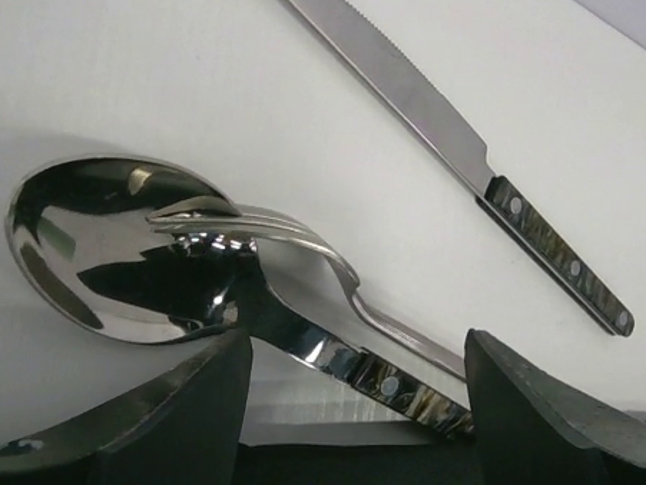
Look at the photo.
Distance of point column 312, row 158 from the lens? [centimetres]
The camera is 16.7 centimetres from point column 312, row 158.
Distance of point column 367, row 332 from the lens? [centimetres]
The camera is 17.6 centimetres from point column 367, row 332.
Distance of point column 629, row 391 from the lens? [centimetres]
The camera is 26.3 centimetres from point column 629, row 391.
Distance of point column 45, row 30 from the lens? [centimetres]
The camera is 13.0 centimetres from point column 45, row 30.
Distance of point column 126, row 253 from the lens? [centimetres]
The camera is 12.4 centimetres from point column 126, row 253.
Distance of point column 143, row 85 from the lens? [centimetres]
The camera is 14.1 centimetres from point column 143, row 85.
